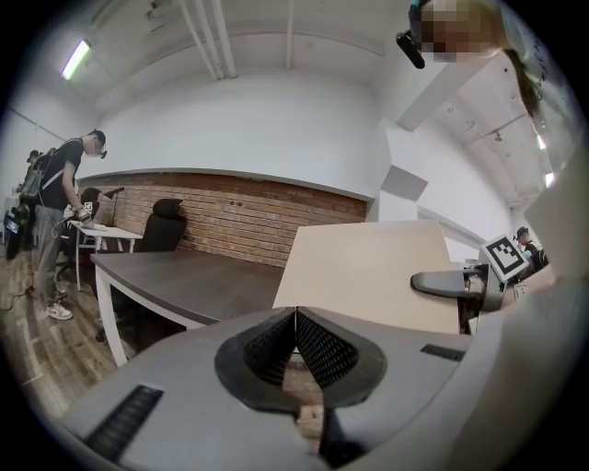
The distance from the camera to the spot at pixel (241, 212) is 109 cm.
The spot at pixel (319, 195) appears at a camera distance of 114 cm.
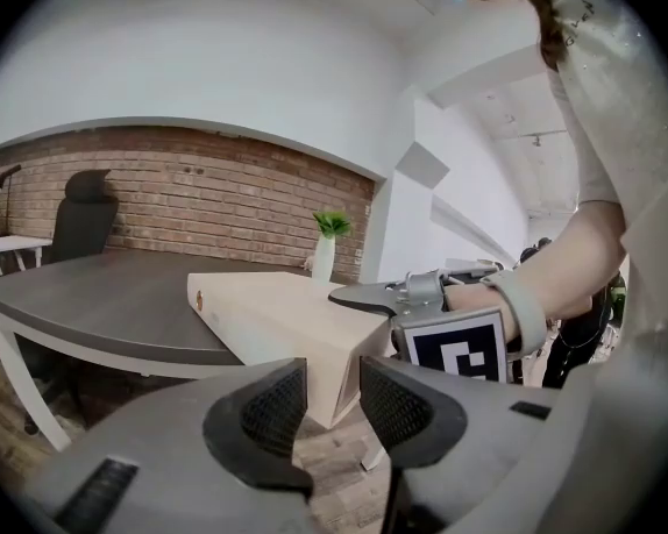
The distance from the camera to the spot at pixel (214, 236) is 82 cm.
The spot at pixel (367, 126) appears at a camera distance of 96 cm.
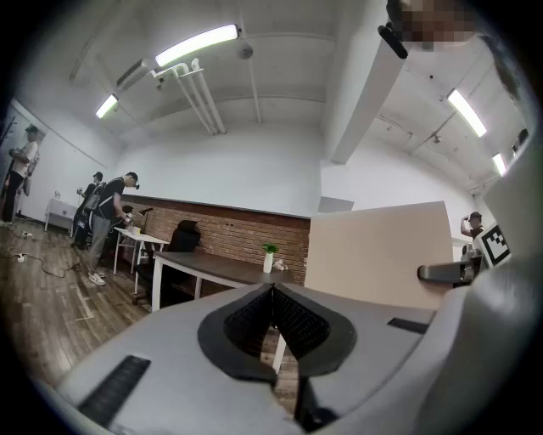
The distance from the camera to the spot at pixel (193, 204) is 187 cm.
The dark table near (212, 267) appears at a camera distance of 95 cm.
